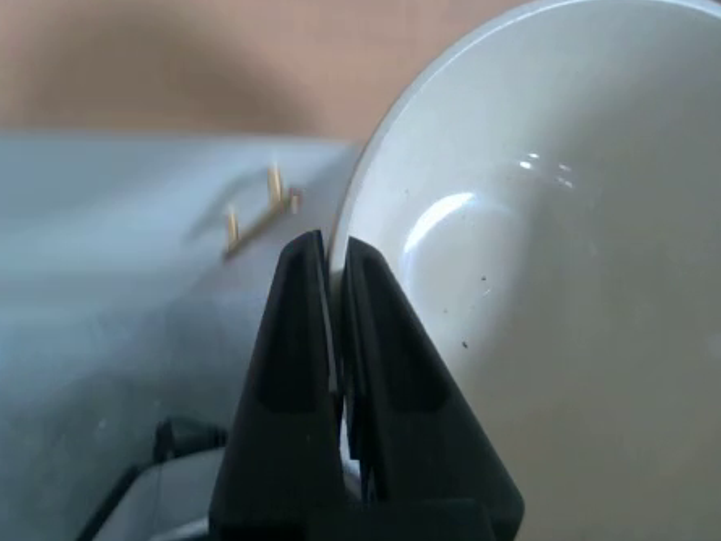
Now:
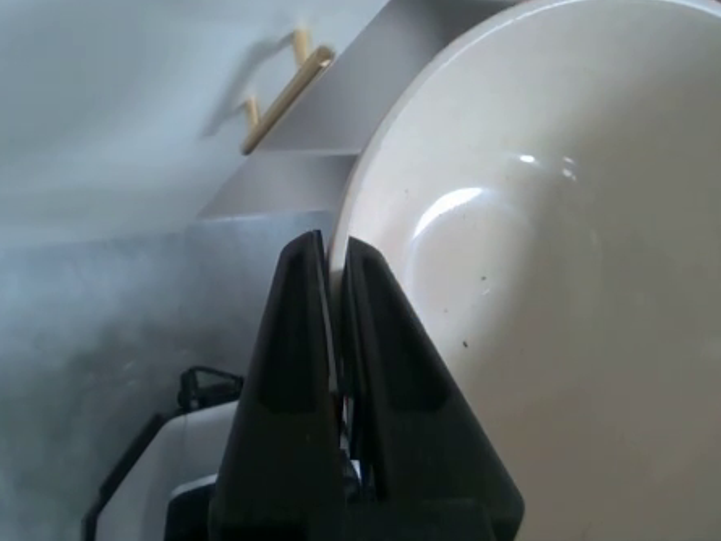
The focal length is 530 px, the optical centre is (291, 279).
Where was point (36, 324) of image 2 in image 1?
[15, 398]
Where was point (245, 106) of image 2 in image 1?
[226, 219]
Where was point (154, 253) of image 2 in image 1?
[134, 325]
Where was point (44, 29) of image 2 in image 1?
[54, 182]
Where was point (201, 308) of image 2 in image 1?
[179, 378]
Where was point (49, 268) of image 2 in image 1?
[30, 341]
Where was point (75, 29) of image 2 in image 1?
[80, 181]
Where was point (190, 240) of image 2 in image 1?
[169, 312]
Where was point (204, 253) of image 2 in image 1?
[183, 324]
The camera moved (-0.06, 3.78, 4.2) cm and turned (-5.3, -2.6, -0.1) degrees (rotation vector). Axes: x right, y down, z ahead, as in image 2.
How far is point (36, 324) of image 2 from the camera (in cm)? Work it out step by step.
In image 1: (15, 398)
Lens distortion: small
Corrected for the turn = (15, 398) rotated by (5.3, 2.6, 0.1) degrees = (49, 345)
Shift in y = 345 - 324 = 21 px
Pixels from centre = 345 - 279 = 66 px
Depth = (focal length × move down - pixels from centre × move ahead) / shift = (530 × 3.78 - 66 × 4.2) / 21 = (2003.4 - 277.2) / 21 = 1726.2 / 21 = 82.2 cm
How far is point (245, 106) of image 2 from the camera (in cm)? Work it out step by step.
In image 1: (226, 219)
Lens distortion: small
Corrected for the turn = (226, 219) rotated by (5.3, 2.6, 0.1) degrees = (250, 169)
Shift in y = 169 - 106 = 63 px
Pixels from centre = 169 - 279 = -110 px
Depth = (focal length × move down - pixels from centre × move ahead) / shift = (530 × 3.78 - (-110) × 4.2) / 63 = (2003.4 - (-462)) / 63 = 2465.4 / 63 = 39.1 cm
